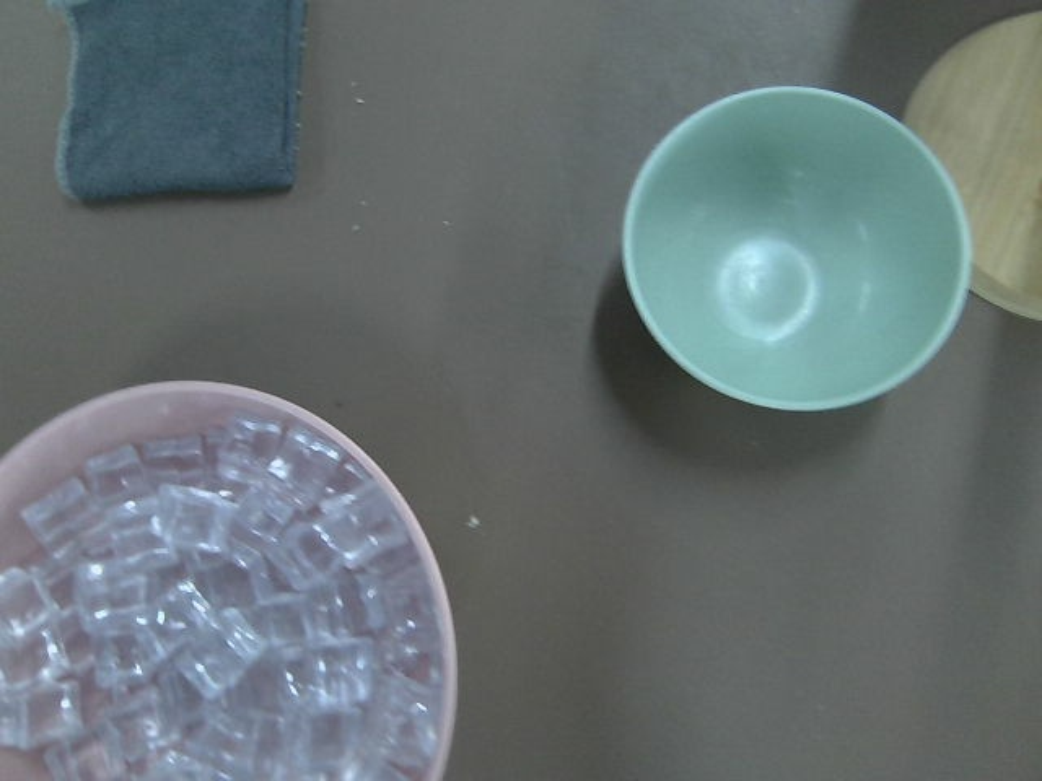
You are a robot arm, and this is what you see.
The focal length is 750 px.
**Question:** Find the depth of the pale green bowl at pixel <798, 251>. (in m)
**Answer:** 0.353 metres

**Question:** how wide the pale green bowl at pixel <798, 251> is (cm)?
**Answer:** 13.6 centimetres

